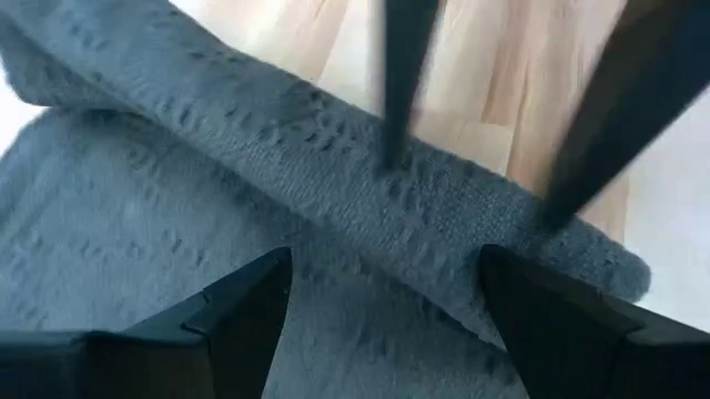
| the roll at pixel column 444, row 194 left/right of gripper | right |
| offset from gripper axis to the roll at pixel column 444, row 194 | right: 16 millimetres, up: 21 millimetres |
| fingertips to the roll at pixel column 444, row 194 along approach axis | 6 millimetres |
